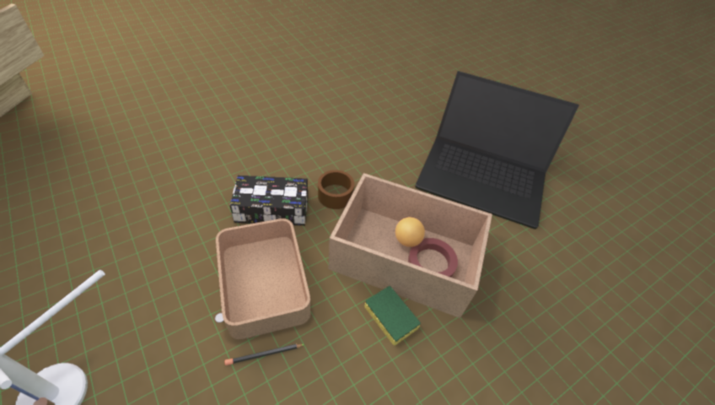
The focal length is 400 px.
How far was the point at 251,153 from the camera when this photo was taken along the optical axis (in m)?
1.112

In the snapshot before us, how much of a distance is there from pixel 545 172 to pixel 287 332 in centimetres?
83.0

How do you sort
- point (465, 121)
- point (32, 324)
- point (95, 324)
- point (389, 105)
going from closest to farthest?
point (32, 324), point (95, 324), point (465, 121), point (389, 105)

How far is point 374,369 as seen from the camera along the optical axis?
29.76 inches

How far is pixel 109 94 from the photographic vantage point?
123.3cm

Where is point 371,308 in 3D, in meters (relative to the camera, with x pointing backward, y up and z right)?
(-0.807, -0.214, 0.028)

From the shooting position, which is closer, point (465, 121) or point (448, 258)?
point (448, 258)

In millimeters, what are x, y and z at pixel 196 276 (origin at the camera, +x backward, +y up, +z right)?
(-854, -158, -346)

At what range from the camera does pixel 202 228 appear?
936 mm

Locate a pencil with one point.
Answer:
(261, 353)

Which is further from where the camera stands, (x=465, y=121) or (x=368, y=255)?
(x=465, y=121)

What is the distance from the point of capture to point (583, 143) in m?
1.250

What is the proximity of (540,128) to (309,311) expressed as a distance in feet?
2.573

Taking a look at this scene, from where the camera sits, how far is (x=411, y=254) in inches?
35.41

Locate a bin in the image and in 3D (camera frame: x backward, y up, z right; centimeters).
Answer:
(261,278), at (-85.8, -16.4, -20.6)

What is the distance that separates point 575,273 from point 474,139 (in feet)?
1.478

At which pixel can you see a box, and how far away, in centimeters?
[269,199], 92.2 centimeters

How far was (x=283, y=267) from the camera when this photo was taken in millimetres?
880

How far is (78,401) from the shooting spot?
2.212 feet

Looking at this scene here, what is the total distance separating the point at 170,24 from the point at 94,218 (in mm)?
960
